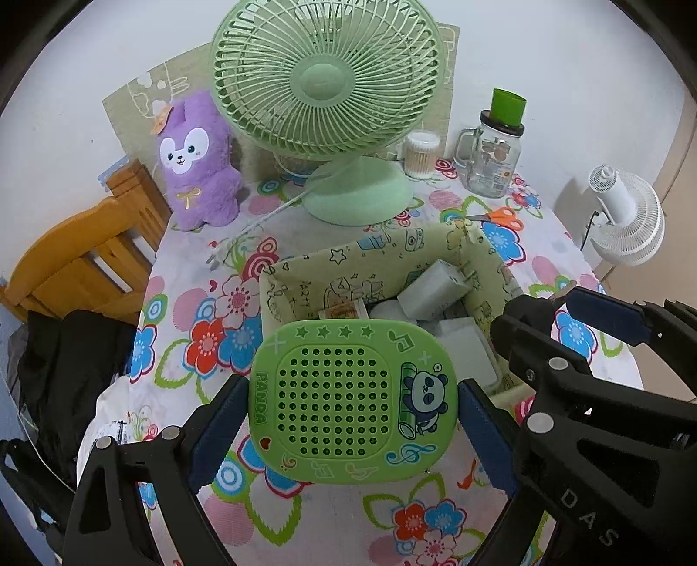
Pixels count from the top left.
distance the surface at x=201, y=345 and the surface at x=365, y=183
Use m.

0.320 meters

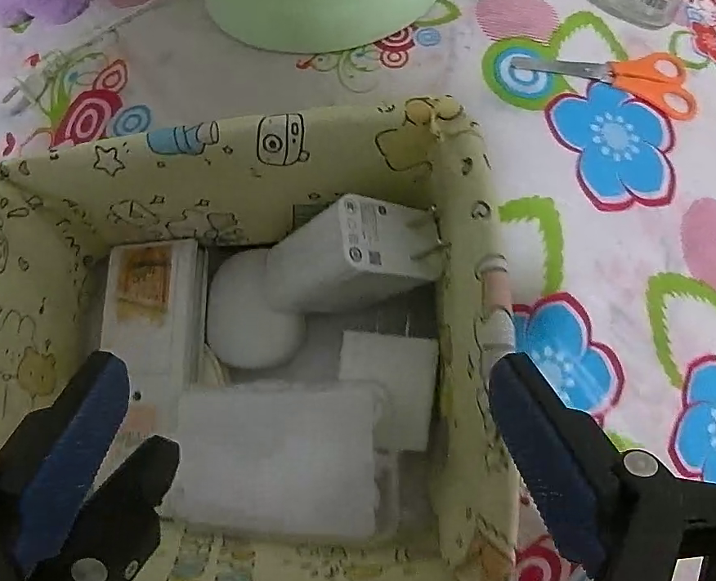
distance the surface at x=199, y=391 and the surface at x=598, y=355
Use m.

0.183 meters

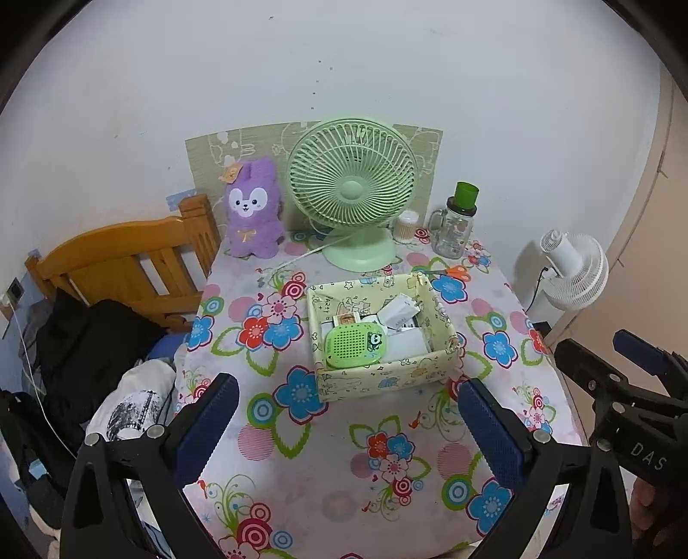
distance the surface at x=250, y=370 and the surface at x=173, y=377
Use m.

0.345 meters

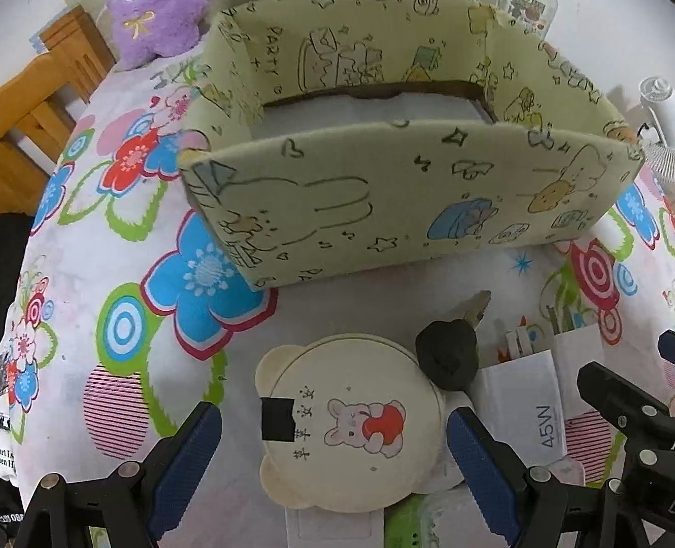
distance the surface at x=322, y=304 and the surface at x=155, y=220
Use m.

0.131 meters

